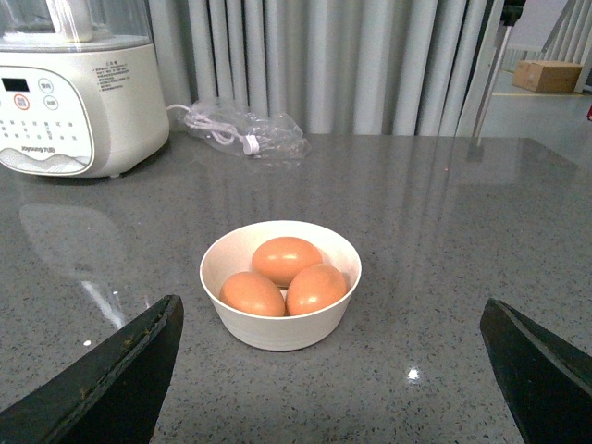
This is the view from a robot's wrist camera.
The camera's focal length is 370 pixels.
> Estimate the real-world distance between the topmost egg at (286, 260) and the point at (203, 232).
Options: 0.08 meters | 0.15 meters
0.15 meters
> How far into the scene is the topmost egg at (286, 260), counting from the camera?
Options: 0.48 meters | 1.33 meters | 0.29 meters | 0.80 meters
0.29 meters
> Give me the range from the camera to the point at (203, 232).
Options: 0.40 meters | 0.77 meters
0.40 meters
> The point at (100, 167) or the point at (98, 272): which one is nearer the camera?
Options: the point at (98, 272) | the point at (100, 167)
the point at (98, 272)
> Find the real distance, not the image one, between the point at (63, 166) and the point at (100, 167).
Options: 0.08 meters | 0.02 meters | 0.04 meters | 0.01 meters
0.04 meters
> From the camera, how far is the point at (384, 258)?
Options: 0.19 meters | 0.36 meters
0.36 meters
